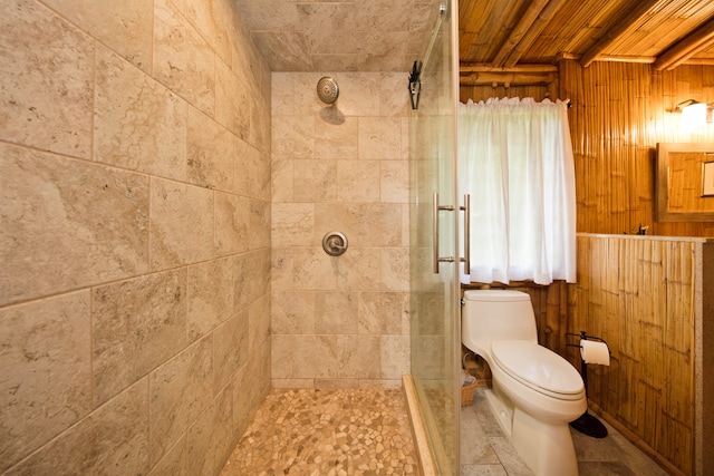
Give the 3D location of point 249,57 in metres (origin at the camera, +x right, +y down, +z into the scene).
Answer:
(-0.56, -0.94, 1.33)

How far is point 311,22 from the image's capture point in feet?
4.26

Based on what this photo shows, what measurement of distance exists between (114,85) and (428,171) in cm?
114

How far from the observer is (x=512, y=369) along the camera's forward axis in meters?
1.40

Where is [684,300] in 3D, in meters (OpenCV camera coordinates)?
(1.64, 0.31, 1.28)

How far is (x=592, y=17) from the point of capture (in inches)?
62.9

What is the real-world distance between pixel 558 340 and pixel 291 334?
200cm

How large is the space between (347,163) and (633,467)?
2287mm

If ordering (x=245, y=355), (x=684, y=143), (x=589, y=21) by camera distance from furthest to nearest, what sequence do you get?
(x=684, y=143) > (x=589, y=21) > (x=245, y=355)

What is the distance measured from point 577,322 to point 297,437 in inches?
81.2

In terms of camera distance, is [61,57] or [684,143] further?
[684,143]

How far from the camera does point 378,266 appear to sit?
1.66 meters

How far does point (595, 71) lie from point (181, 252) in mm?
2986

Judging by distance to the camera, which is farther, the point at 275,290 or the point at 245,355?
the point at 275,290

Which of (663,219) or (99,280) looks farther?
(663,219)

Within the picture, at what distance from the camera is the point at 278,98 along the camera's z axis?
165cm

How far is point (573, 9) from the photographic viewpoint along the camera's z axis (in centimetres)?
154

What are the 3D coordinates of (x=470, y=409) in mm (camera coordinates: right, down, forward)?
(777, 1179, 1752)

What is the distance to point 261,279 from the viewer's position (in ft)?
4.89

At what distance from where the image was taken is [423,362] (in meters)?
1.37

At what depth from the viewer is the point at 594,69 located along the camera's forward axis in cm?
198

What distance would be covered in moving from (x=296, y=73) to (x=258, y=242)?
113 cm

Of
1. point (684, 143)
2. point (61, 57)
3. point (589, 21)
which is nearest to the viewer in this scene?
point (61, 57)
